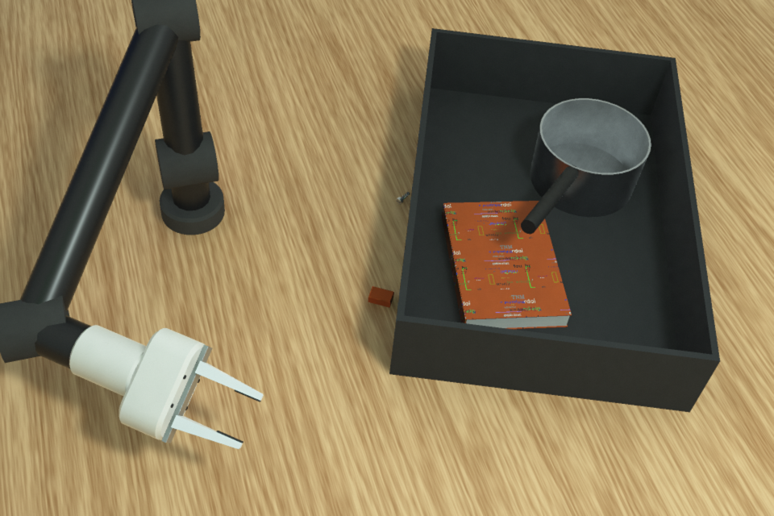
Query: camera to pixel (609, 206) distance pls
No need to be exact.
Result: Depth: 1.5 m.
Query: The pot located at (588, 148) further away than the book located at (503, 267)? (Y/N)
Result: Y.
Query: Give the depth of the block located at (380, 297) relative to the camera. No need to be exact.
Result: Maybe 1.3 m.
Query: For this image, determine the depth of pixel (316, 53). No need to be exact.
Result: Approximately 1.7 m.
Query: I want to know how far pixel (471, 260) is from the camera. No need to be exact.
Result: The depth is 1.4 m.
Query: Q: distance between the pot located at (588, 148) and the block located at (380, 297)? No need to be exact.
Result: Roughly 0.5 m.
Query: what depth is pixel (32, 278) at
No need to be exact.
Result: Somewhere near 1.1 m.
